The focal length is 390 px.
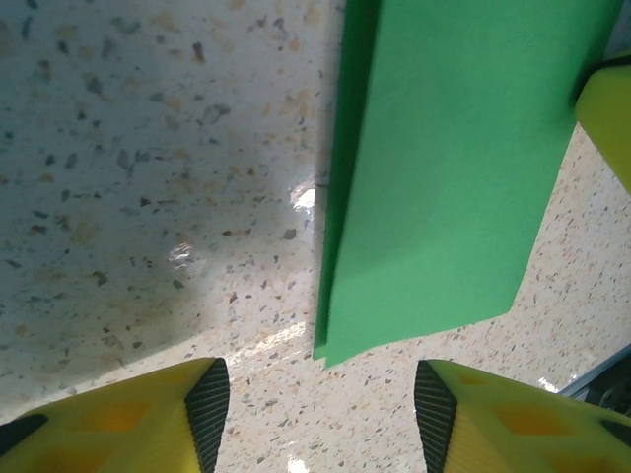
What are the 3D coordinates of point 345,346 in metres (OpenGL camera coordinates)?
(0.010, -0.038, -0.133)

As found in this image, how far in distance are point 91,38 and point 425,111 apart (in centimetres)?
8.0

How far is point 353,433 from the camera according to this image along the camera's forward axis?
6.31 inches

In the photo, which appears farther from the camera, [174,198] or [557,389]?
[557,389]

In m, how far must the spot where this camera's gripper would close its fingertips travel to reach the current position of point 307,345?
0.032

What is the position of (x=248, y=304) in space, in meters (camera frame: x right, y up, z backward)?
(-0.018, -0.019, -0.106)

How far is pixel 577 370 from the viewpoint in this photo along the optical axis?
256 millimetres

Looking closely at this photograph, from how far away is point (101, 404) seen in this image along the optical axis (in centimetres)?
6.8

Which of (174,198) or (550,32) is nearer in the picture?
(174,198)

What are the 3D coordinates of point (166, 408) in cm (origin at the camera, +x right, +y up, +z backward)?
(-2.6, -3.0, -6.7)

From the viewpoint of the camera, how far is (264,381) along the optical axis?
0.403ft

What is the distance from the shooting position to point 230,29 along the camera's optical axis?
7.5 centimetres

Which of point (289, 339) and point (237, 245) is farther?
point (289, 339)

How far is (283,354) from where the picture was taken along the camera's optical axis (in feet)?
0.398

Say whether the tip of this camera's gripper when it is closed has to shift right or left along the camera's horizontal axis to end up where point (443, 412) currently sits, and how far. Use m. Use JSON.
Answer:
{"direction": "right", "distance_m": 0.023}

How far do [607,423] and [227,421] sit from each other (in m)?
0.102

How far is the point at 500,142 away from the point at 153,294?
0.113m

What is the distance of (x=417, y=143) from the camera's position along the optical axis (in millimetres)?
109

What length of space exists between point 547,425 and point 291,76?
0.274 feet

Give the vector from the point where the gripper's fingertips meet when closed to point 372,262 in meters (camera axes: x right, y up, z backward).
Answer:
(0.017, 0.026, -0.028)

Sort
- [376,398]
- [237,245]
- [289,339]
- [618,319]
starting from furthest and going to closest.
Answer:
1. [618,319]
2. [376,398]
3. [289,339]
4. [237,245]

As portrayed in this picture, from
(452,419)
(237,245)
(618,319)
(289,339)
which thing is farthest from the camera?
(618,319)

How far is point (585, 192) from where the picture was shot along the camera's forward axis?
16.2 cm

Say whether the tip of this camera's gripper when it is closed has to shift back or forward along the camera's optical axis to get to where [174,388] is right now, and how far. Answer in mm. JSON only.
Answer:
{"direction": "back", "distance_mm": 20}

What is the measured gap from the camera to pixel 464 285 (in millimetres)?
150

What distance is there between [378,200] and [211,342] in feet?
0.203

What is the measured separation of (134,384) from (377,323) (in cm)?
8.4
